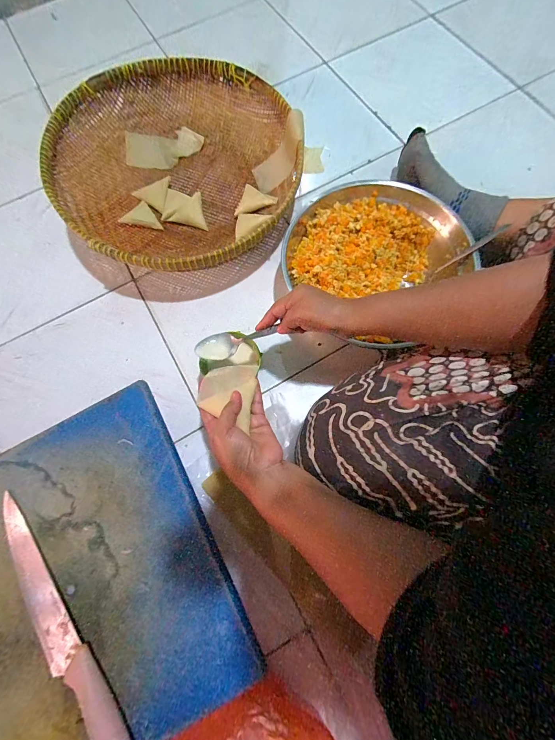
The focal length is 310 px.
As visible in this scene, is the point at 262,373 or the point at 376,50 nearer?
the point at 262,373

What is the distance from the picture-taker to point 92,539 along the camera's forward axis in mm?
332

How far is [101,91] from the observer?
554 mm

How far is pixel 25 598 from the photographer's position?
321 mm

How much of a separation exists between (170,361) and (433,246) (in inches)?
18.96

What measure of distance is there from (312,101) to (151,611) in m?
0.907

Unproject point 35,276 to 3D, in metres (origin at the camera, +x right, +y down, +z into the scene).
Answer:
(-0.443, -0.172, 0.565)

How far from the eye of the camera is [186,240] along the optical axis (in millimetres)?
571

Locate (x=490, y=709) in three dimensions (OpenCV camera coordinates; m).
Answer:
(0.161, 0.256, 0.241)

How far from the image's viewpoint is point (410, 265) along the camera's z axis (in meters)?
0.541

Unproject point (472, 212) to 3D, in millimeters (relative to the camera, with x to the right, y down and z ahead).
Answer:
(313, -253, 492)

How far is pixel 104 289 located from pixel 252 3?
0.832 metres

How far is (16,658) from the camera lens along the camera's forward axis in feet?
1.010

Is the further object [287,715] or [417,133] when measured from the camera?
[417,133]

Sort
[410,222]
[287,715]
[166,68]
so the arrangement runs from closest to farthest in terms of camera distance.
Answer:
[287,715]
[410,222]
[166,68]

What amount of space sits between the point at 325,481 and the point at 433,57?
0.987 metres

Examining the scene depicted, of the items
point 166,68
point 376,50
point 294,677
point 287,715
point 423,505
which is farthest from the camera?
point 376,50

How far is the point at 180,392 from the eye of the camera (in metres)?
0.501

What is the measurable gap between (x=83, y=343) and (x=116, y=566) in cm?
36.8

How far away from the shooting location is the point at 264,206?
57.4cm

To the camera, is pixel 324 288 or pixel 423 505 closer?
pixel 423 505

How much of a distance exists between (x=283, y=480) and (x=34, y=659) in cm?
29.4

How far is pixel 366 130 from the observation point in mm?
640
